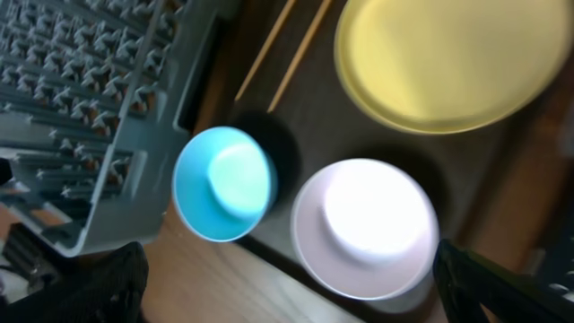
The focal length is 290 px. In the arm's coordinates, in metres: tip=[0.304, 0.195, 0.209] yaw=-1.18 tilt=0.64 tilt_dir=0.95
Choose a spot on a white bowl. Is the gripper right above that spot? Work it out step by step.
White bowl: pixel (365, 227)
Spot straight below the gripper: (362, 216)
Gap right in the image ≈ 0.002 m
Gap up in the image ≈ -0.011 m
Image right, in the arm's axes = (cos(yaw), sin(yaw)) = (cos(-1.18), sin(-1.18)) = (0.381, -0.925)
Image up, in the arm's axes = (-sin(yaw), cos(yaw)) = (0.925, 0.381)
Move = gap right × image right + gap up × image up = 0.002 × (0.381, -0.925) + (-0.011) × (0.925, 0.381) = (-0.009, -0.006) m
Goal = tip + move = (0.304, 0.195) + (-0.009, -0.006) = (0.295, 0.189) m
Distance to move = √((-0.009)² + (-0.006)²) = 0.011 m
Lined up (within 0.02 m)? 0.011 < 0.02, so yes
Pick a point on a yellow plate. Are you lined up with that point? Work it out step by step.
Yellow plate: pixel (445, 62)
Spot straight below the gripper: (362, 216)
Gap right in the image ≈ 0.079 m
Gap up in the image ≈ 0.145 m
Image right, in the arm's axes = (cos(yaw), sin(yaw)) = (cos(-1.18), sin(-1.18)) = (0.381, -0.925)
Image up, in the arm's axes = (-sin(yaw), cos(yaw)) = (0.925, 0.381)
Move = gap right × image right + gap up × image up = 0.079 × (0.381, -0.925) + 0.145 × (0.925, 0.381) = (0.164, -0.018) m
Goal = tip + move = (0.304, 0.195) + (0.164, -0.018) = (0.468, 0.177) m
Distance to move = √(0.164² + (-0.018)²) = 0.165 m
Lined up (within 0.02 m)? 0.165 ≥ 0.02, so no
